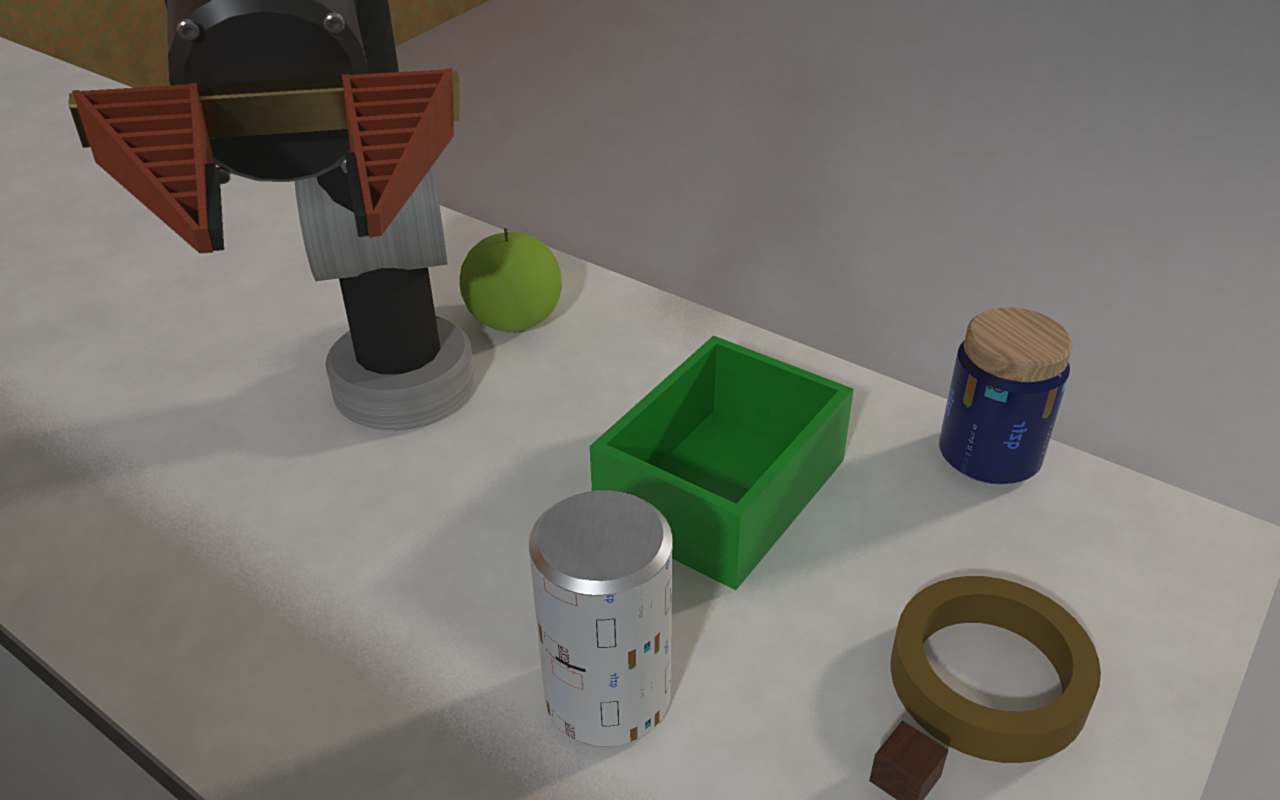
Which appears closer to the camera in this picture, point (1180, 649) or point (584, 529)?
point (584, 529)

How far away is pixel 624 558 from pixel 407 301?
0.299 meters

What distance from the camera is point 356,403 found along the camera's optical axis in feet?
2.401

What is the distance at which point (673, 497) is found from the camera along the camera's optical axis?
2.023 ft

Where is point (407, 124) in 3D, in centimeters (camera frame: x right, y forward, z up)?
(-5.8, 27.1, 6.9)

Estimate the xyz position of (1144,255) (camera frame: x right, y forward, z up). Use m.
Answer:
(1.208, 2.592, 0.346)

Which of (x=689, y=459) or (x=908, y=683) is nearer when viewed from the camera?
(x=908, y=683)

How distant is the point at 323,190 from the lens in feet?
2.139

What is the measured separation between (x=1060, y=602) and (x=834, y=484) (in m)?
0.152

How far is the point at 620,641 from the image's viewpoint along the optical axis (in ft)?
1.619

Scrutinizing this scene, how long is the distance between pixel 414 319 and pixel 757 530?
0.887 feet

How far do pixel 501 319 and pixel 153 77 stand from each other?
8.506 feet

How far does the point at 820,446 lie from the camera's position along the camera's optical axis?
66.4 centimetres

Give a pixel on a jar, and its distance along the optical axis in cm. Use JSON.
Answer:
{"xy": [1005, 395], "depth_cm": 64.6}

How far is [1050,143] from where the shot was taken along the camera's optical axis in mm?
3075

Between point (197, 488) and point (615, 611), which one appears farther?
point (197, 488)

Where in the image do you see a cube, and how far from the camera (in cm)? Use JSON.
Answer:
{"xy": [908, 764], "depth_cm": 50.9}

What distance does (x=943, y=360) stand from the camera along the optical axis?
227.0cm

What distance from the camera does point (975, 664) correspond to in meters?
0.585
